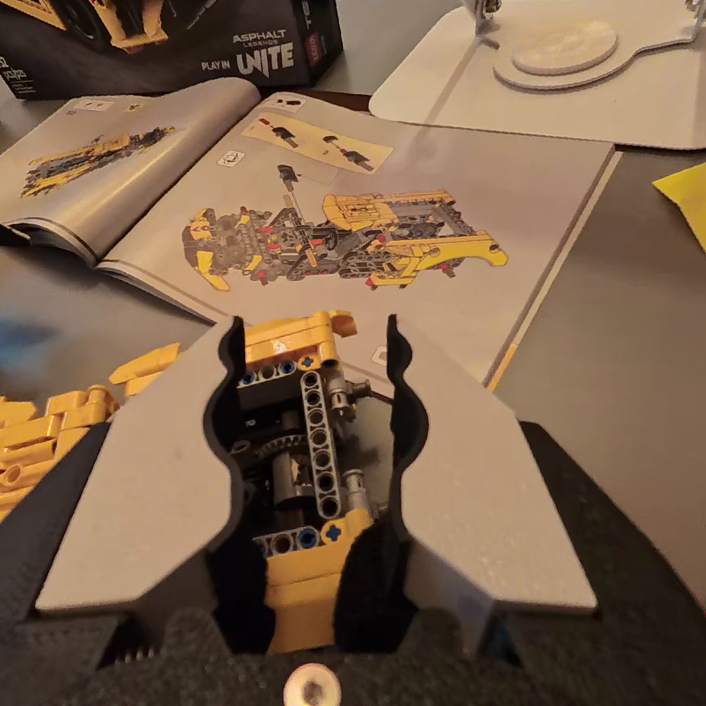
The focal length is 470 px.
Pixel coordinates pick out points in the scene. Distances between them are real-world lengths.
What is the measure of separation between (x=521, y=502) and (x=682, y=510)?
4.88 inches

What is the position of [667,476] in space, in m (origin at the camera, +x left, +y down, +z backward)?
(-0.109, 0.044, -0.171)

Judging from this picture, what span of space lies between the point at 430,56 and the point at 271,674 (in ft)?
1.38

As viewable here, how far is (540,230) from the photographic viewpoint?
25.0 centimetres

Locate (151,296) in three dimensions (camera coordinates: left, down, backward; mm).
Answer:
(126, -35, -286)

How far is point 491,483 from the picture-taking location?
8.0cm

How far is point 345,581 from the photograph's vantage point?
0.388ft

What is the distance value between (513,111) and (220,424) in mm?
300

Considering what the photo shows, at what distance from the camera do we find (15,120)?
1.648 ft

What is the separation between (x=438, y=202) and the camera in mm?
278

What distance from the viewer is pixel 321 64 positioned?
395 mm

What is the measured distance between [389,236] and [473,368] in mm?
99

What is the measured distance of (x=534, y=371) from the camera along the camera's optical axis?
205 millimetres

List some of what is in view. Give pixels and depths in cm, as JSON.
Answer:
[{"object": "half-built yellow lego car", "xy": [3, 470], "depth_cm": 14.8}, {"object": "grey table", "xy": [671, 477], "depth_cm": 17.1}]

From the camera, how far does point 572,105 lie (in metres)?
0.30
